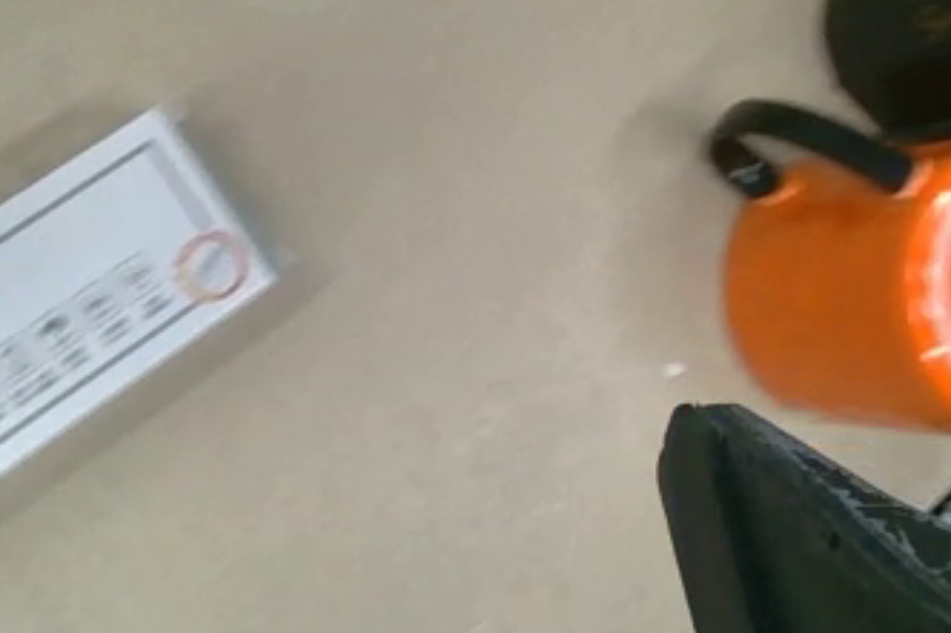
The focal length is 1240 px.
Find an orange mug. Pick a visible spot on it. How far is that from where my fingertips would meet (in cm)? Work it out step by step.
Where the fingertips would meet: at (337, 435), depth ≈ 14.8 cm
Orange mug: at (926, 279), depth ≈ 32.0 cm
Ahead = object depth − fingertip depth = 32.0 − 14.8 = 17.2 cm
Right of the fingertips ≈ 14.5 cm
Down from the fingertips ≈ -1.1 cm
Distance = √(ahead² + right² + down²) = √(17.2² + 14.5² + (-1.1)²) = 22.5 cm
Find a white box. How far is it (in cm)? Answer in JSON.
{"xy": [110, 264], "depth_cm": 30.3}
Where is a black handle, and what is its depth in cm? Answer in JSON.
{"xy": [809, 130], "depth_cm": 34.4}
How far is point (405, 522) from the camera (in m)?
0.360
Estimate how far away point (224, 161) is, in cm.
34.9
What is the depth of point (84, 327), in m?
0.301
